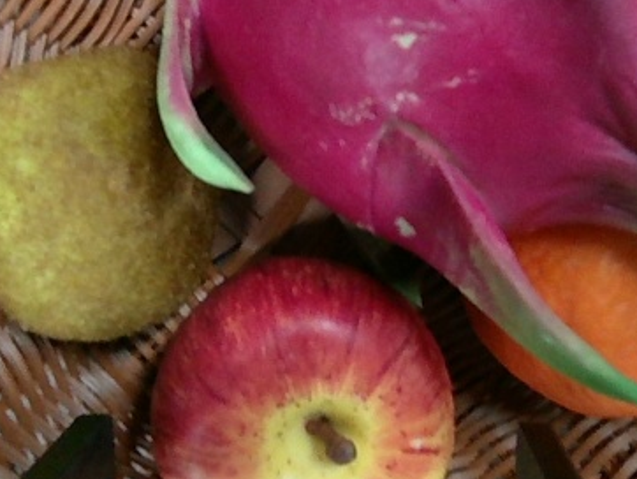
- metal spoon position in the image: Not in frame
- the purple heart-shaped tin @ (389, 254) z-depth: Not visible
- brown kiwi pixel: (81, 198)
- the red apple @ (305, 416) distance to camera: 0.149 metres
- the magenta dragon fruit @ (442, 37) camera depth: 0.108 metres
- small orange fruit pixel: (618, 321)
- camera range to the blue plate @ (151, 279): Not found
